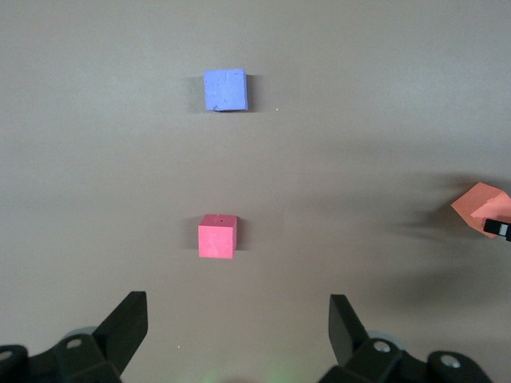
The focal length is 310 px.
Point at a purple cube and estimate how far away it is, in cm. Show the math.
Pixel: (224, 88)
Edge pixels: (205, 91), (247, 89)
Size in the image = √((247 - 205)² + (91 - 89)²) = 42 px
Actual size ≈ 6.5 cm
Depth = focal length × actual size / size in the image = 310 × 6.5 / 42 = 48.0 cm
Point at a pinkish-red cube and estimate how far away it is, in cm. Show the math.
Pixel: (218, 237)
Edge pixels: (216, 257), (218, 214)
Size in the image = √((218 - 216)² + (257 - 214)²) = 43 px
Actual size ≈ 7.9 cm
Depth = focal length × actual size / size in the image = 310 × 7.9 / 43 = 57.0 cm
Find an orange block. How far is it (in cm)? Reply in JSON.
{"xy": [477, 207], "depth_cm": 50.0}
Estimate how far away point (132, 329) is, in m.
0.136
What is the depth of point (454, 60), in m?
0.497
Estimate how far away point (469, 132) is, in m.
0.525
